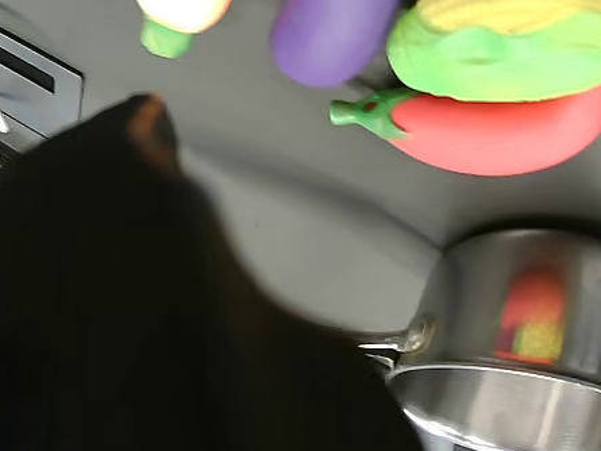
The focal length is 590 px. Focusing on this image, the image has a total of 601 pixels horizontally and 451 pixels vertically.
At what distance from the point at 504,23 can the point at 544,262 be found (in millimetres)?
159

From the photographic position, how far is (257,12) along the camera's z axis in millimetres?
271

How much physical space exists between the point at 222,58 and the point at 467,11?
0.160 m

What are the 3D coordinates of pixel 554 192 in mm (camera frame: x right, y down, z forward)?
(143, -17, 298)

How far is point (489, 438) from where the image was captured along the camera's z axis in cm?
42.7

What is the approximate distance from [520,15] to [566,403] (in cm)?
35.1

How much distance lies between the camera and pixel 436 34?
0.197 m

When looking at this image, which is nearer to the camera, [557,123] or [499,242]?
[557,123]

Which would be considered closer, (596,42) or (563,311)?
(596,42)

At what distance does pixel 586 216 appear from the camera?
0.992 ft

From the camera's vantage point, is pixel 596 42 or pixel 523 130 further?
pixel 523 130

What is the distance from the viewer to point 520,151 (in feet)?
0.783

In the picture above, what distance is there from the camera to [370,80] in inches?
11.16

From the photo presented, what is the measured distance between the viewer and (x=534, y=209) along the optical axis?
0.317m

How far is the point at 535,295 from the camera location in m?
0.285

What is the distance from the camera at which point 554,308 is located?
276mm

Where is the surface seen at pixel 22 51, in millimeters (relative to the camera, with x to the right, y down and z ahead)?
(-196, -124, 364)

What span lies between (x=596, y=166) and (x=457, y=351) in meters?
0.121

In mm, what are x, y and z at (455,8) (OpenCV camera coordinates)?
(57, -77, 191)

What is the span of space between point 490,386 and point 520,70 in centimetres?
31.9

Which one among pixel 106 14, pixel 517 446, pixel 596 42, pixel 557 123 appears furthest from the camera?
pixel 517 446

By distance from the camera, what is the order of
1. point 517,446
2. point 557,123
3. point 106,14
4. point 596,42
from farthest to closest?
1. point 517,446
2. point 106,14
3. point 557,123
4. point 596,42

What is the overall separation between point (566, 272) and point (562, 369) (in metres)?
0.058
